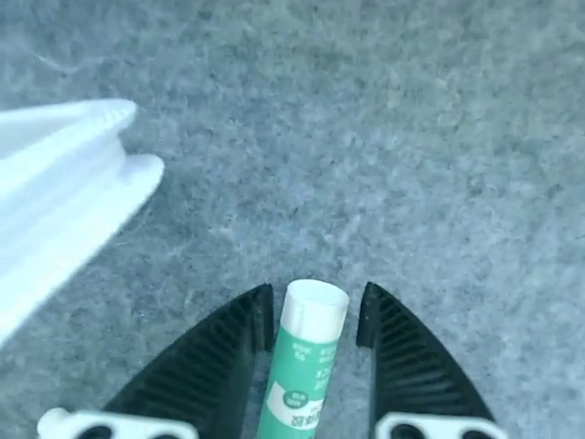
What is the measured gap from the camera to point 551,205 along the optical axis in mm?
127

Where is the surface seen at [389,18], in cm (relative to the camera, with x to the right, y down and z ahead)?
(2.5, -5.7, 11.8)

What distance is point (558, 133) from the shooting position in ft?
0.401

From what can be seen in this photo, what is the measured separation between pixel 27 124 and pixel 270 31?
0.081 metres

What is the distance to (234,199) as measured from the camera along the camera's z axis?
13.3 cm

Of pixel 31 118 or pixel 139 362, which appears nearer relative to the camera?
pixel 31 118

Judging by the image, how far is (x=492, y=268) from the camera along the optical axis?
0.434 ft

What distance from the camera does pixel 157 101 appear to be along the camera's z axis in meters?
0.128

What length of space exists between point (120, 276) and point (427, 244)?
0.104 metres

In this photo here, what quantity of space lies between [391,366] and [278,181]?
0.065m

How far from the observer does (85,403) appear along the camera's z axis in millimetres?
155

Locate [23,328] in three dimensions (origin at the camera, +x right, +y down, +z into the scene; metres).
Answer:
(-0.101, 0.039, 0.149)

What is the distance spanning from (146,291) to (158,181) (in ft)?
0.128

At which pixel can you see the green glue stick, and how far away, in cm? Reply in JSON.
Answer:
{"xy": [306, 366], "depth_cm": 12.6}

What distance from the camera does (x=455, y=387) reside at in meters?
0.087

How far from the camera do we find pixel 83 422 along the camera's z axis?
2.81 inches

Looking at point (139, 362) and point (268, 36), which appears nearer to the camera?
point (268, 36)
